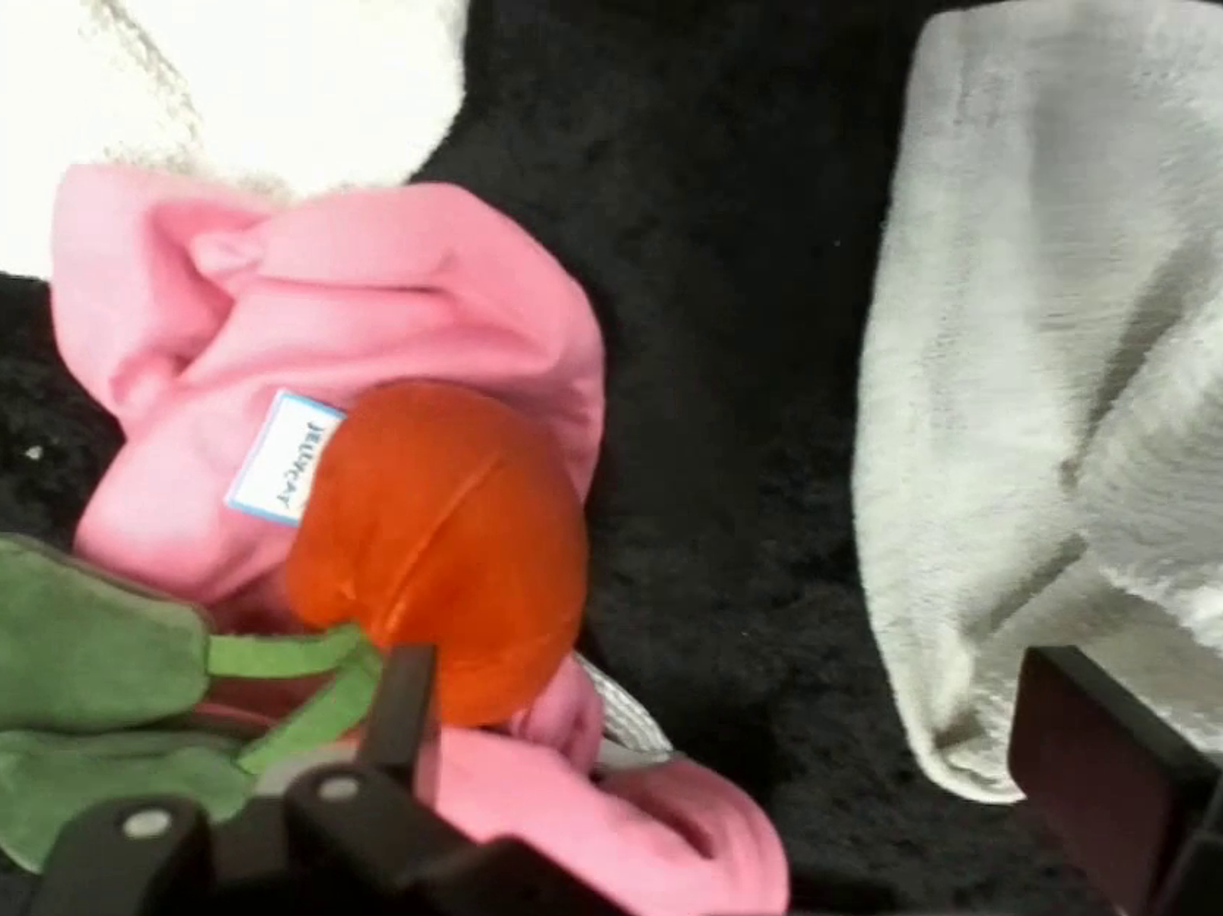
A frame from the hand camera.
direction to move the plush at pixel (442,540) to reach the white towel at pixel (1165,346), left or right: right
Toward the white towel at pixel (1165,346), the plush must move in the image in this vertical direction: up.
